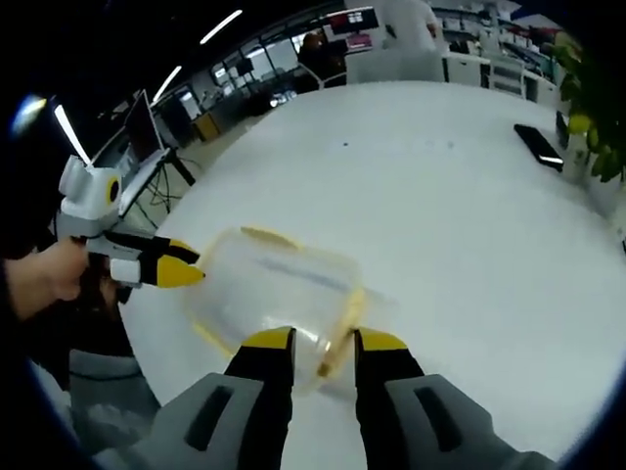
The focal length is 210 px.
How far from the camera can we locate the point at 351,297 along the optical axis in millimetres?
204

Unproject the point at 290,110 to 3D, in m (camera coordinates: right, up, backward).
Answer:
(-0.128, 0.517, -0.718)

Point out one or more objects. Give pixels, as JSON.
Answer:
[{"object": "yellow latches", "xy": [349, 311]}]

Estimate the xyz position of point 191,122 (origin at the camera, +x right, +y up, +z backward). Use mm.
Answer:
(-3086, 2729, -3637)

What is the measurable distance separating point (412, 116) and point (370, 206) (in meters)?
0.321

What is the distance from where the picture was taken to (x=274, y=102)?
389.3 centimetres

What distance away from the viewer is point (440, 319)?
0.525ft

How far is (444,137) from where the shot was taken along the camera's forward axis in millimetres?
317

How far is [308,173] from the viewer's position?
0.363m

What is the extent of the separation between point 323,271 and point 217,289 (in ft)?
0.529

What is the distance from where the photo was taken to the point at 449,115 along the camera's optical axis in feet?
1.207

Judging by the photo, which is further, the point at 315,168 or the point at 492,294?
the point at 315,168

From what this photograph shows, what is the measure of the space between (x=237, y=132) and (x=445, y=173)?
13.982 feet

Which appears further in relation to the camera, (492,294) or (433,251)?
(433,251)

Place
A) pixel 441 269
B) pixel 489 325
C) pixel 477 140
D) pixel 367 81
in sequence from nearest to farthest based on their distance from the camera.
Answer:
pixel 489 325 < pixel 441 269 < pixel 477 140 < pixel 367 81

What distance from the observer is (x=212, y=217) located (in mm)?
389

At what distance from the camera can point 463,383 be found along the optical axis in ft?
0.380

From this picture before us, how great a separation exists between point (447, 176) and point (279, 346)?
0.304 metres
